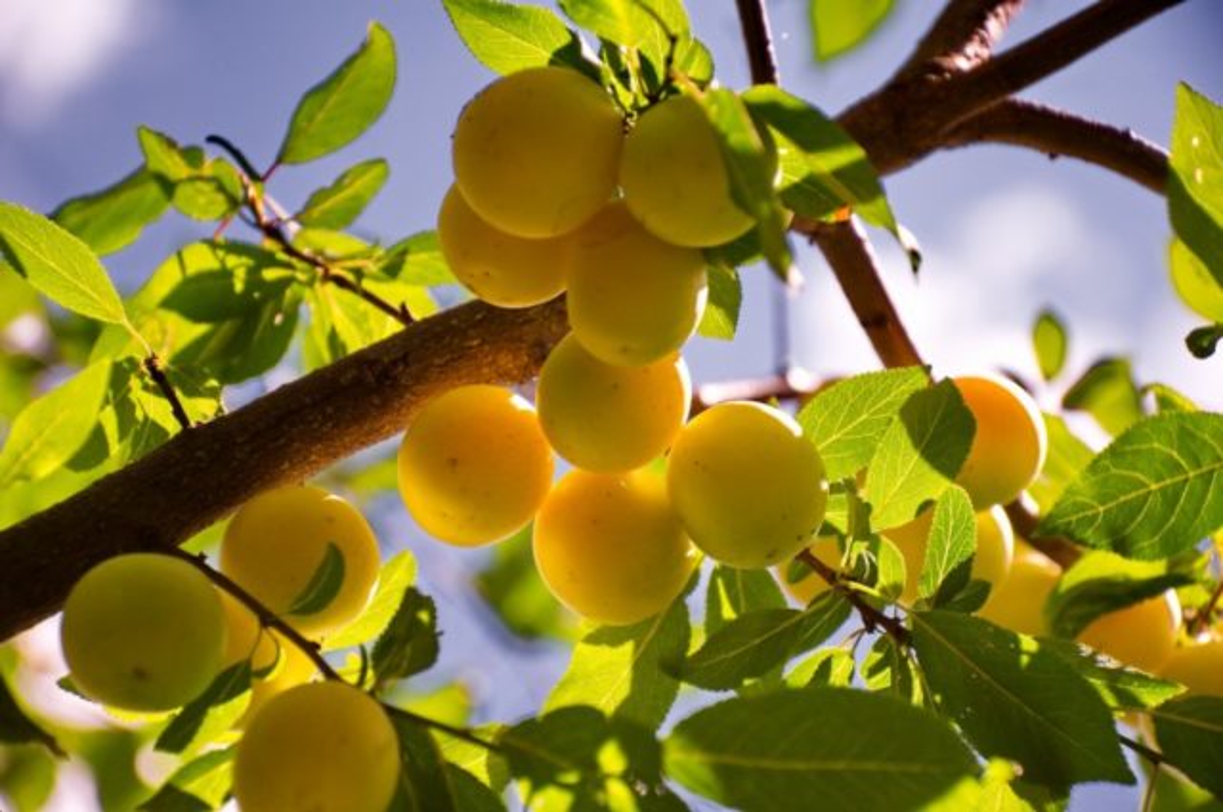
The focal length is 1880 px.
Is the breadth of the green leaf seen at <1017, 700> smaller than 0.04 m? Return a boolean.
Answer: true
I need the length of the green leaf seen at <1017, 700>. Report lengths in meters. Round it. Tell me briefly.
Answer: 0.05 m or so.
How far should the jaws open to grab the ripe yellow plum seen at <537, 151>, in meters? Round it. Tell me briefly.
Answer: Probably around 0.03 m.
